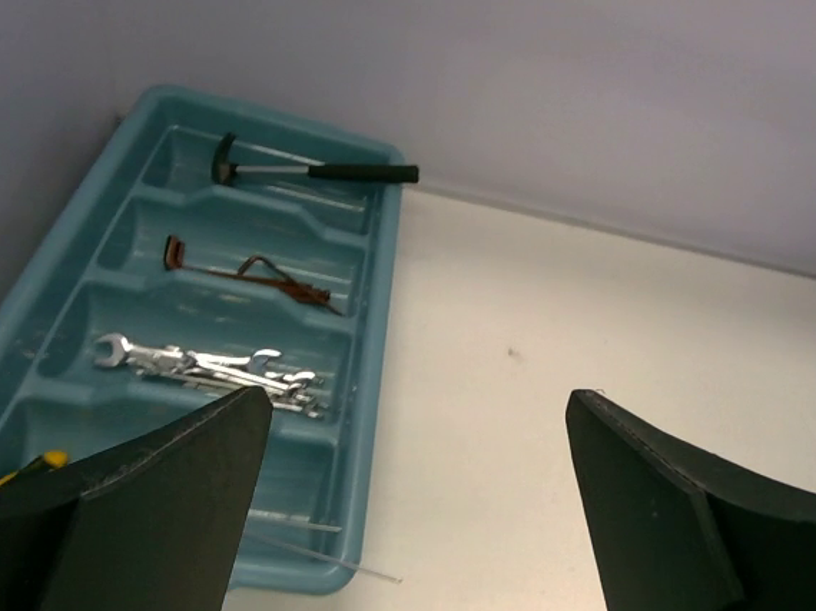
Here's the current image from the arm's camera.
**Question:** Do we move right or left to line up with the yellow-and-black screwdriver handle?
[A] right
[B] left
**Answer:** B

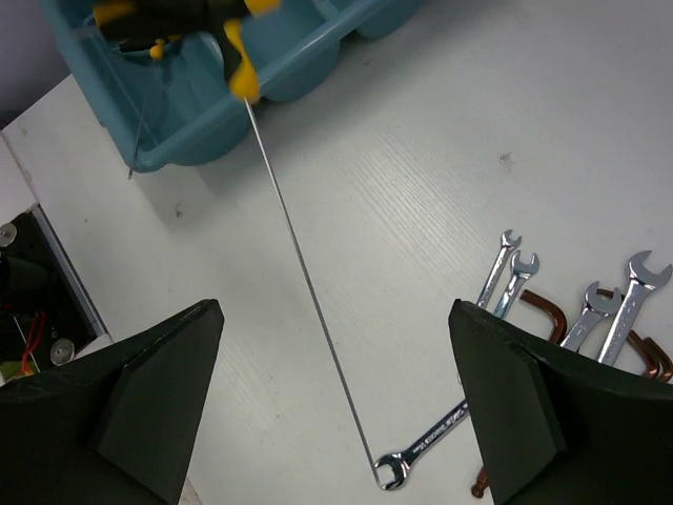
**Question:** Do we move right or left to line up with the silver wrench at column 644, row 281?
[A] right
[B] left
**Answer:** A

